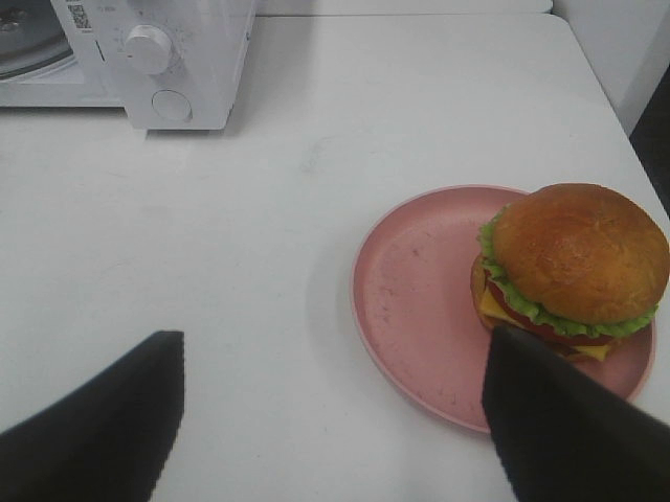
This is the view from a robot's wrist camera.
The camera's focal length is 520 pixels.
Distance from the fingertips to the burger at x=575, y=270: 22.4 centimetres.
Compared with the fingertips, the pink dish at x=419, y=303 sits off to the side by 7.0 centimetres to the right.
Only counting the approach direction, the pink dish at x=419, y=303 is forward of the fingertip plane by 25.0 centimetres.
